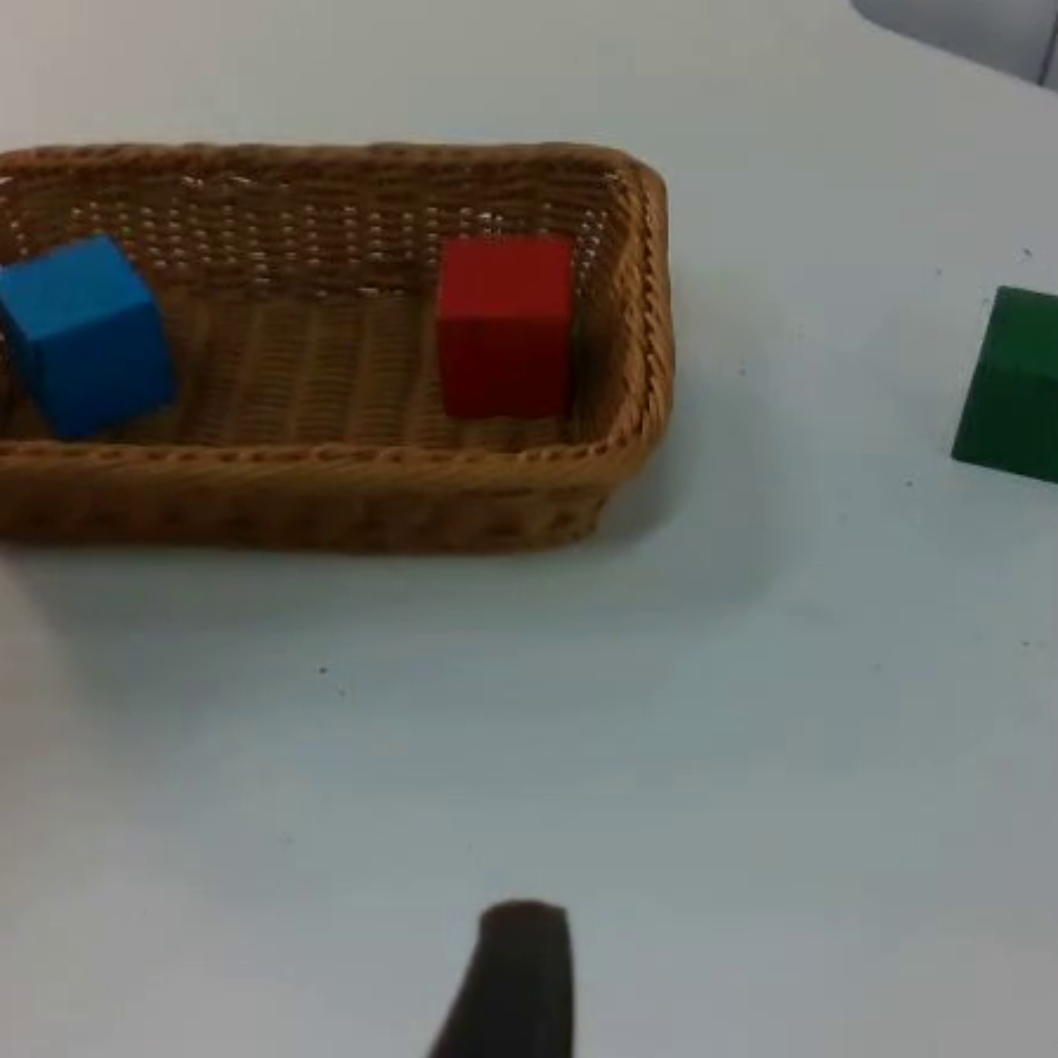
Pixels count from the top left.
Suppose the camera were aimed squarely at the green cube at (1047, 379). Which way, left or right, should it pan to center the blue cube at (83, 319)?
Left.
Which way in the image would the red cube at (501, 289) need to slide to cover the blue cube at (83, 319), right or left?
Left.
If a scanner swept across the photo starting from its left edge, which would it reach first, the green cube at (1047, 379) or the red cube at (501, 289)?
The red cube.
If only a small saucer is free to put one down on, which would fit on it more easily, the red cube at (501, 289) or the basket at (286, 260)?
The red cube.
